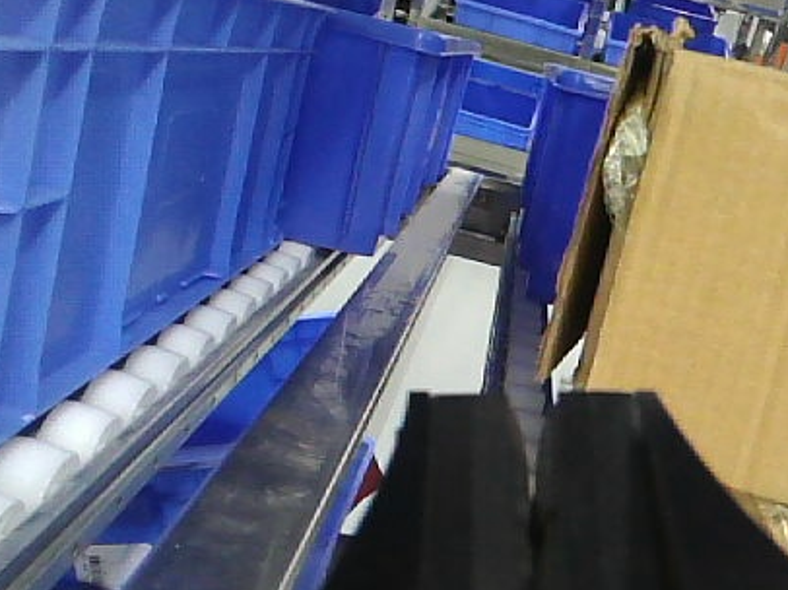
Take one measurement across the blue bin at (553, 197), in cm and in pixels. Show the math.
Actual span ≈ 16.3 cm
Edges: (532, 298), (581, 73)
Span in the image = √((581 - 532)² + (298 - 73)²) = 230 px
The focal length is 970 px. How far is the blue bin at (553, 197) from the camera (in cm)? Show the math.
Distance = focal length · actual span / span in the image = 970 · 16.3 / 230 = 68.7 cm
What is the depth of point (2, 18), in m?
0.261
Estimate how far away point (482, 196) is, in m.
1.087
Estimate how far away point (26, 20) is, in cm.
26.9
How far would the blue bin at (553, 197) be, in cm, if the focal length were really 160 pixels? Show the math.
Distance = focal length · actual span / span in the image = 160 · 16.3 / 230 = 11.3 cm
